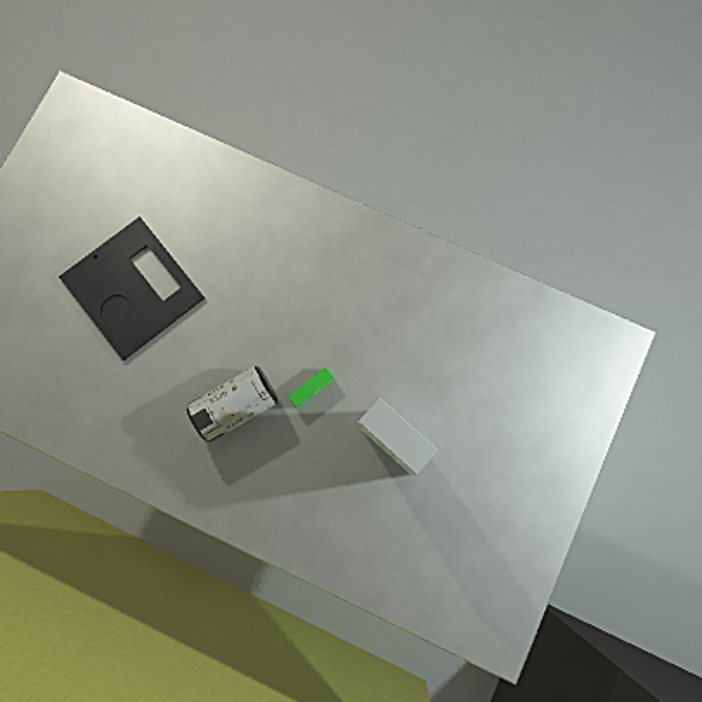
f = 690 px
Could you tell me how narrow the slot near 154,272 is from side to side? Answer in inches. 1.4 inches
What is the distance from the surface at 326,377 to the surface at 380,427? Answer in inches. 7.9 inches
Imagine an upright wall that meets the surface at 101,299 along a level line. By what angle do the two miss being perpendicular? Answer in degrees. 6°
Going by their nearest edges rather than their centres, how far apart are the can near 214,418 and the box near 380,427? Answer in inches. 5.3 inches
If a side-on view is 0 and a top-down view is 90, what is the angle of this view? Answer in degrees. 80°
